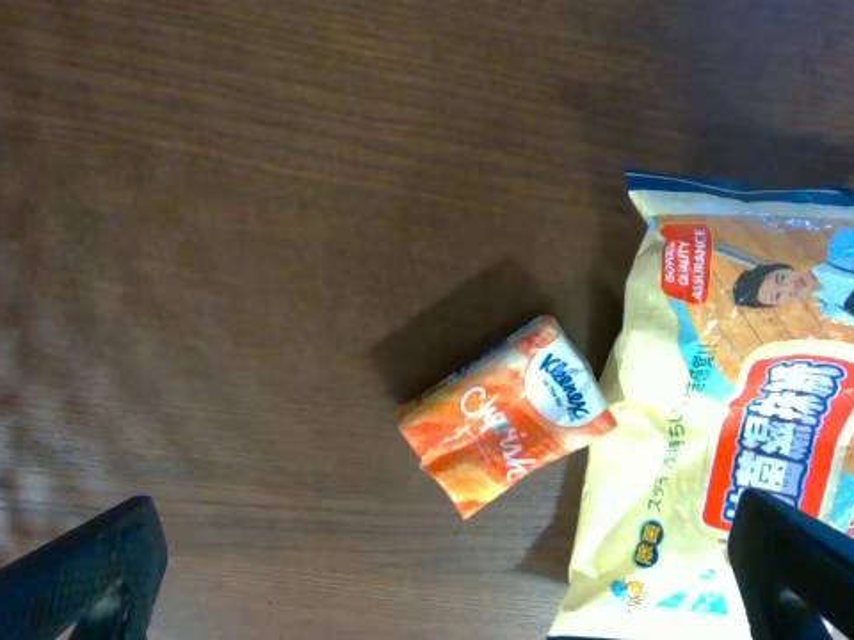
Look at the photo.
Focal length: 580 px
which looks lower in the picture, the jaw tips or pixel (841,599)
pixel (841,599)
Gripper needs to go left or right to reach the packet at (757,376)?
right
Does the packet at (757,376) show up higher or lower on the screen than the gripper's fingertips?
higher
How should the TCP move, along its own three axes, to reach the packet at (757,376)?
11.7 cm right; 4.3 cm down; 11.8 cm forward
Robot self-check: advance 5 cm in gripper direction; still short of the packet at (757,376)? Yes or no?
yes
